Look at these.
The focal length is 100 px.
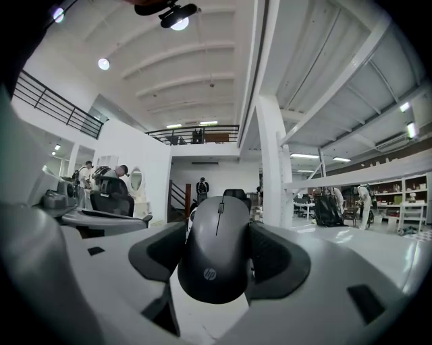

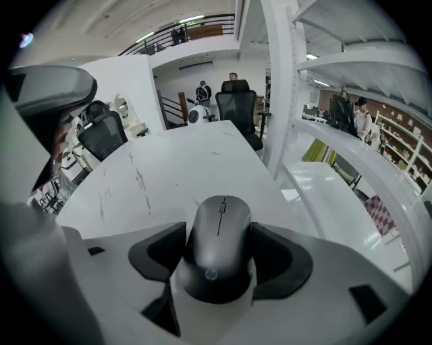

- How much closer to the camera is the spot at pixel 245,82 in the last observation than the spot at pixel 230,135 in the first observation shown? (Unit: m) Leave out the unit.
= 2.89
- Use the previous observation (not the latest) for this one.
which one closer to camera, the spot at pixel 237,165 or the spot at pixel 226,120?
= spot at pixel 237,165
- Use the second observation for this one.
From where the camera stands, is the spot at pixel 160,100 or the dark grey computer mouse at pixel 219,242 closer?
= dark grey computer mouse at pixel 219,242
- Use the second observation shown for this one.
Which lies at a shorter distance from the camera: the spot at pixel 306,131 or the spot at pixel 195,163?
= spot at pixel 195,163
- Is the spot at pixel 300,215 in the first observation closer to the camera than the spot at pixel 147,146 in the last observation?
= No.
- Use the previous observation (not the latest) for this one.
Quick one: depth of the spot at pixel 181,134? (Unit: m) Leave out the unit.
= 4.16
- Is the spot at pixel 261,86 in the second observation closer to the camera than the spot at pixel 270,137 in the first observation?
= No.
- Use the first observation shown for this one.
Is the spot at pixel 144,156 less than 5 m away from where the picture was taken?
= Yes.
